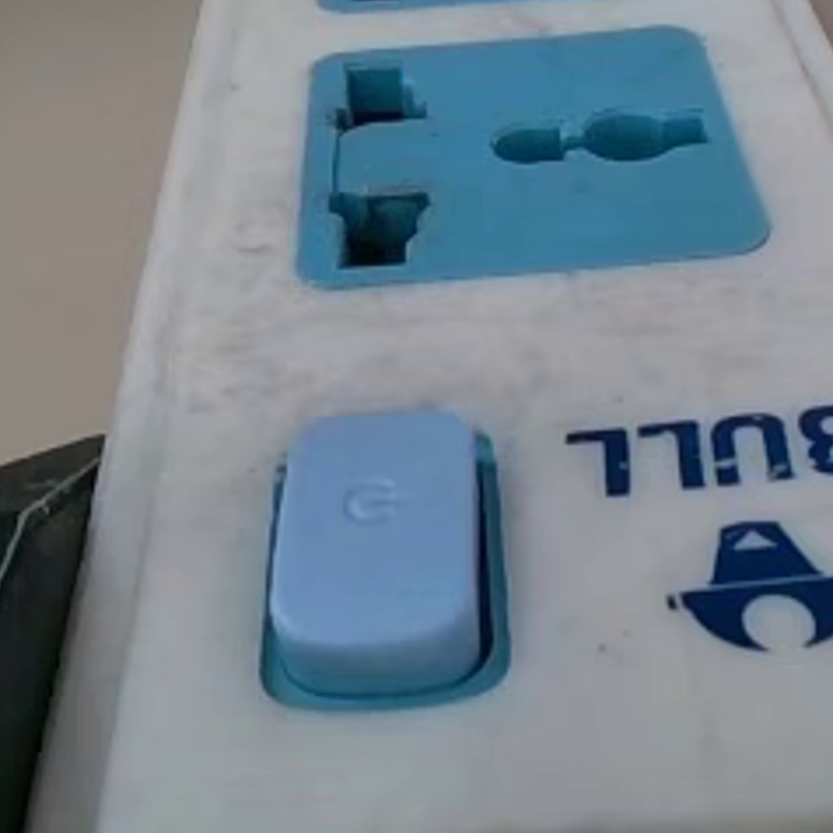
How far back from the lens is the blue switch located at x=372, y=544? About 0.069 m from the camera.
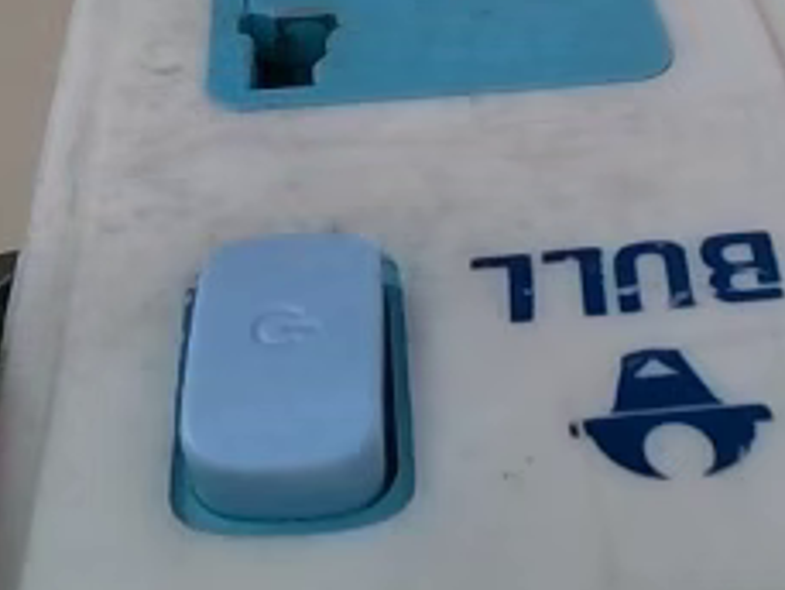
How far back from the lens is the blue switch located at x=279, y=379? About 0.069 m from the camera.
